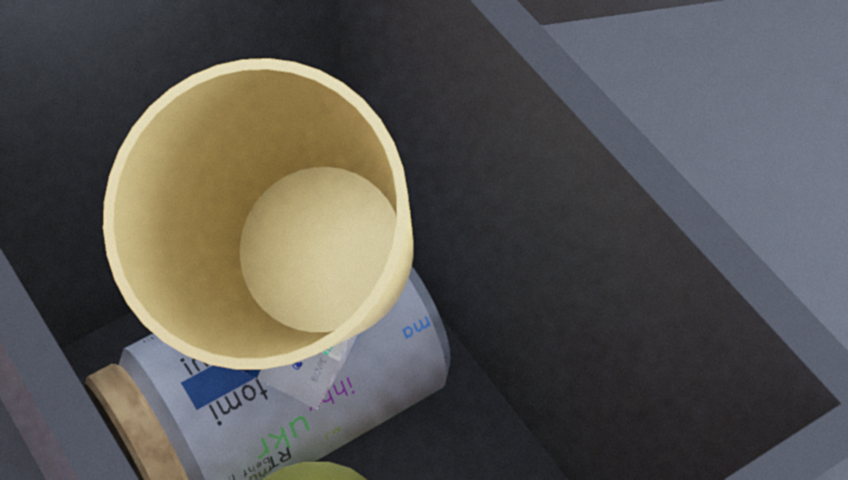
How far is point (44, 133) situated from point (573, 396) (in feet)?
0.749

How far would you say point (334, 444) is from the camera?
1.971ft

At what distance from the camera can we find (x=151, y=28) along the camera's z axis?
21.86 inches

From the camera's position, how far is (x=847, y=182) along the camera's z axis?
731mm

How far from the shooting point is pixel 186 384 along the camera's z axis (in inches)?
22.34

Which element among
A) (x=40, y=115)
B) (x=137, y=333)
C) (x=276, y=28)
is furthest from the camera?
(x=137, y=333)

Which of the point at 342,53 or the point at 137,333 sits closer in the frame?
the point at 342,53

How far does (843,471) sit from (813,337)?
0.039 m

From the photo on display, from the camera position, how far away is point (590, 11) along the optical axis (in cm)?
101.1

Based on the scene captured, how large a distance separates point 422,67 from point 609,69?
23.3cm

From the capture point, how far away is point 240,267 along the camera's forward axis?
1.684 ft

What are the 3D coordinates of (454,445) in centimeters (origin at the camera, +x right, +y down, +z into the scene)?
(1.3, 8.9, 64.4)

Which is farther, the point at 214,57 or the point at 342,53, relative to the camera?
the point at 342,53

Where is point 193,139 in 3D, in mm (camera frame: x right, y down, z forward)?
(-72, -31, 460)

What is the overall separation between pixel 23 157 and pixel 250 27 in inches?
4.00

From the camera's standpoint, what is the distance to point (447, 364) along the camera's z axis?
61.3 cm

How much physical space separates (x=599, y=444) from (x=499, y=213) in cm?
10.2

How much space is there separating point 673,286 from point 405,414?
215 mm

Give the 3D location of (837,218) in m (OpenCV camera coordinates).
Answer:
(0.200, -0.010, 0.718)

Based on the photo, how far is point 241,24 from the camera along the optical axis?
582mm

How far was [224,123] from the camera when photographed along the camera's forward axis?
1.520 ft

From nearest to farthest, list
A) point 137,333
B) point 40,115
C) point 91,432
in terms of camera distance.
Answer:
point 91,432 < point 40,115 < point 137,333
